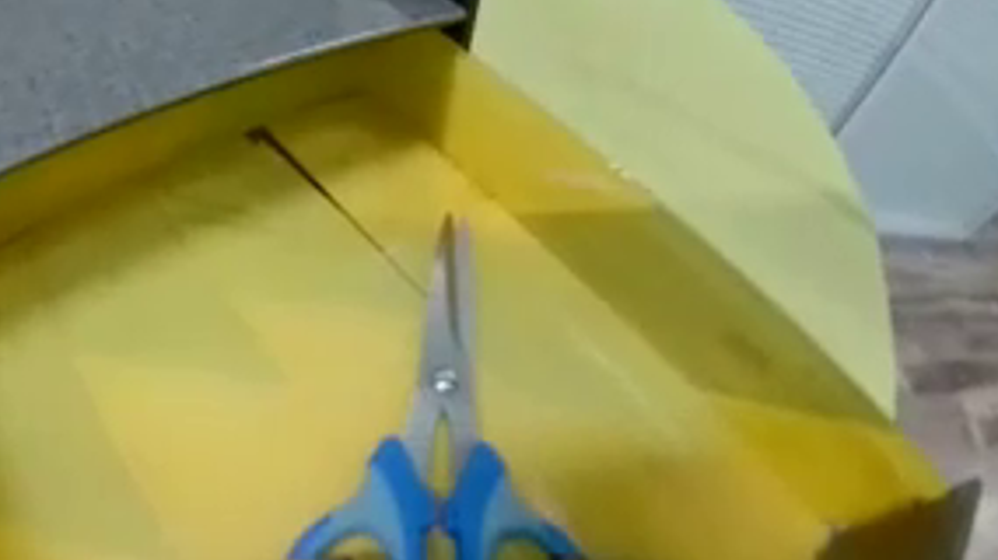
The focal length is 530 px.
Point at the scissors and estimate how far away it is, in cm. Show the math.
Position in the image: (393, 509)
Endpoints: (299, 540), (515, 494)
Apparent size = sqrt((515 - 299)**2 + (540 - 494)**2) = 221 px
True size ~ 5.3 cm
Depth = focal length * true size / apparent size = 530 * 5.3 / 221 = 12.7 cm
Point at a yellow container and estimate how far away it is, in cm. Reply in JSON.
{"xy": [113, 372], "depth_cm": 13.4}
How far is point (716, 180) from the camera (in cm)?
23.2
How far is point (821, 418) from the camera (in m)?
0.126
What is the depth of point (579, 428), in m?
0.145
